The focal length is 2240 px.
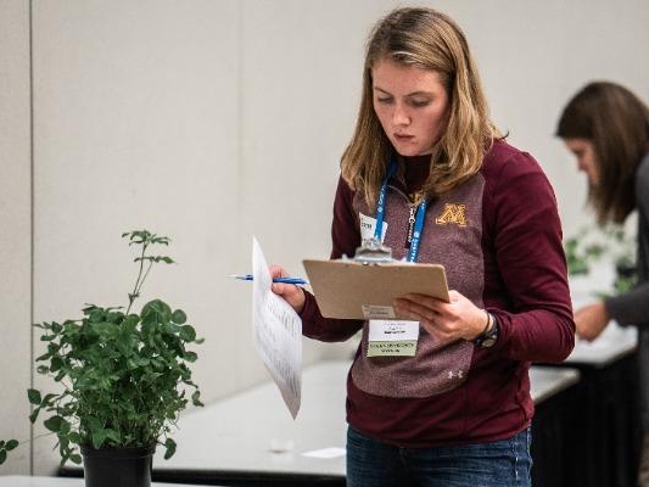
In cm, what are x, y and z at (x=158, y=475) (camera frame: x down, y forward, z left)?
(50, 486, 36)

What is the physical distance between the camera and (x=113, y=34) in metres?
5.36

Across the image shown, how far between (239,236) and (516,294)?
334 centimetres

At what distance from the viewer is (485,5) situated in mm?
10913

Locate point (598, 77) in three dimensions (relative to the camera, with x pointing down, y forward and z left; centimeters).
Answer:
(-95, 1283, -157)

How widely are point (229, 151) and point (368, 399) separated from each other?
9.88 feet

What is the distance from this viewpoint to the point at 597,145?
681 centimetres

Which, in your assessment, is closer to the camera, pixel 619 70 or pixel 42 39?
pixel 42 39

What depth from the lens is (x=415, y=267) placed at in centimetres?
301

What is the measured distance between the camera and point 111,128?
212 inches

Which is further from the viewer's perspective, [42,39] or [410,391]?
[42,39]

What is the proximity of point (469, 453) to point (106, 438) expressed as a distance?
2.33 feet

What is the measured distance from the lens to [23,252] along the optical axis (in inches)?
186

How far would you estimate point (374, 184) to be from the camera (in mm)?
3719

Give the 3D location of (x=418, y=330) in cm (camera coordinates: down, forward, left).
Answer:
(14, 357, -15)

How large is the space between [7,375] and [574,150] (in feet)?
9.77

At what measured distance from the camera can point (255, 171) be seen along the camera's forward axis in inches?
272

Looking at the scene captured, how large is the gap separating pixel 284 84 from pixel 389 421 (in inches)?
152

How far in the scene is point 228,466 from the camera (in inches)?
191

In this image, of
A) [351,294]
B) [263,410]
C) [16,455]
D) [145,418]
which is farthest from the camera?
[263,410]

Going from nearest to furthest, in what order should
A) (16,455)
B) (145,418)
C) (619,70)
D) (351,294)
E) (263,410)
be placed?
(351,294) → (145,418) → (16,455) → (263,410) → (619,70)

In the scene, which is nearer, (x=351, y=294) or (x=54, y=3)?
(x=351, y=294)

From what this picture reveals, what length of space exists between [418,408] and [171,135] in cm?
254
